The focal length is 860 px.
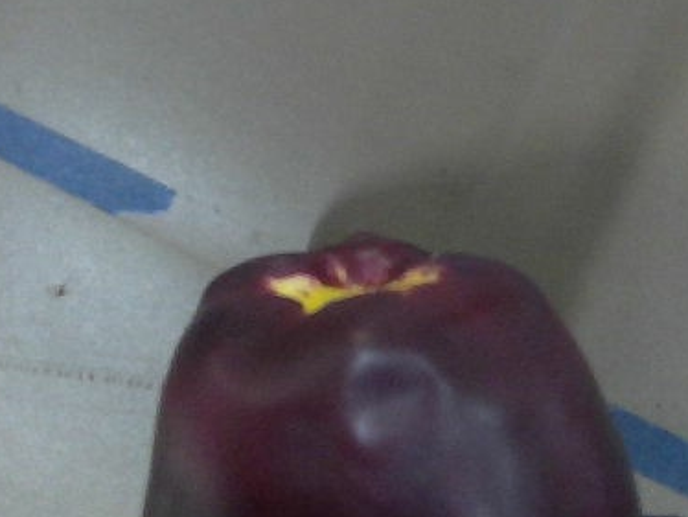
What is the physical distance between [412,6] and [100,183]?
67mm

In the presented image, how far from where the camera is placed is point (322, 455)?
0.347ft

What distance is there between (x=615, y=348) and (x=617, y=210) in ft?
0.08

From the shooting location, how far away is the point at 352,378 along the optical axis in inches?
4.16

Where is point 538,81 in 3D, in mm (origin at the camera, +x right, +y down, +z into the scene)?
(33, -30, 146)

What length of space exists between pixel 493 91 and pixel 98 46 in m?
0.07

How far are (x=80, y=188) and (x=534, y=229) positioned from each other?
0.281ft

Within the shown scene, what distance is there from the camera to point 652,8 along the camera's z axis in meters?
0.14

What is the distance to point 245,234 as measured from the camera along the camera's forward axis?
0.16 m

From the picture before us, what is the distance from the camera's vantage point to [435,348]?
0.355 ft

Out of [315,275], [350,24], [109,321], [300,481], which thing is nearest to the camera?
[300,481]

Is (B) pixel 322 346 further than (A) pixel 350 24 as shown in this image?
No

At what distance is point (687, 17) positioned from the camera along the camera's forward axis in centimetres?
14.0

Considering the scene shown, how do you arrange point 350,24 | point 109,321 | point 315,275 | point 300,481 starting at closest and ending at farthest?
point 300,481 < point 315,275 < point 350,24 < point 109,321

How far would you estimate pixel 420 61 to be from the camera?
148 millimetres

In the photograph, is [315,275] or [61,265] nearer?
[315,275]

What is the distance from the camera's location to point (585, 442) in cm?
11.7

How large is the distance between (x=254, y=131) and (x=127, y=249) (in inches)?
1.36

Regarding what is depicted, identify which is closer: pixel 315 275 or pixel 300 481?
pixel 300 481

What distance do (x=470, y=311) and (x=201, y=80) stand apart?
2.78 inches

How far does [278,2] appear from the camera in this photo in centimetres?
14.9

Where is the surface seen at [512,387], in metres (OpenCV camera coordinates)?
(0.022, 0.017, 0.111)

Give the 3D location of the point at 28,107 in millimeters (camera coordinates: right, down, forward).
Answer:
(-60, -29, 161)
